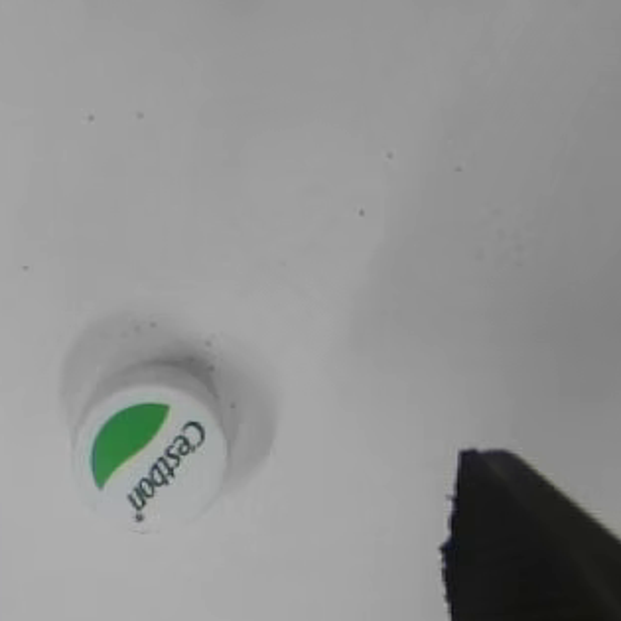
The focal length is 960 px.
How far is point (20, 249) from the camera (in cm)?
18.9
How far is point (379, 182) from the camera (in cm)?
18.8
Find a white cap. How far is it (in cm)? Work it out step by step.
Position in the image: (150, 444)
Opposite edges: (129, 372), (169, 524)
Span in the image = sqrt((169 - 129)^2 + (524 - 372)^2) = 157 px
True span ≈ 3.1 cm
Distance = focal length * true span / span in the image = 960 * 3.1 / 157 = 19.0 cm
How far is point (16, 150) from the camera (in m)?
0.185
